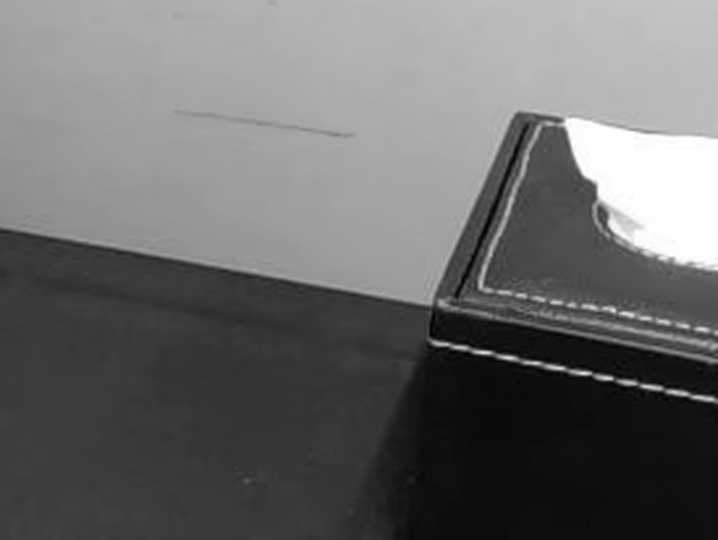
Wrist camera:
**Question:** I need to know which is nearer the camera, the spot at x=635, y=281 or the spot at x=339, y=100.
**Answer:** spot at x=635, y=281

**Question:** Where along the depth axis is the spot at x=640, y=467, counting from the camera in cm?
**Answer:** 24.2

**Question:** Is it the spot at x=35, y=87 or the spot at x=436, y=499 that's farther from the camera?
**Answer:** spot at x=35, y=87

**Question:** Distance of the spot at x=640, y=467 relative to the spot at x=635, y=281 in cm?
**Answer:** 4.4

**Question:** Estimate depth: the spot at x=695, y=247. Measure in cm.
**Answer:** 26.3

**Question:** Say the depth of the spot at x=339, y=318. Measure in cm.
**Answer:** 40.1

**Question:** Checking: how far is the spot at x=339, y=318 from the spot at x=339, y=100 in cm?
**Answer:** 28.7

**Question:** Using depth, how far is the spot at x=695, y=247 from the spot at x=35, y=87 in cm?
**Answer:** 55.9

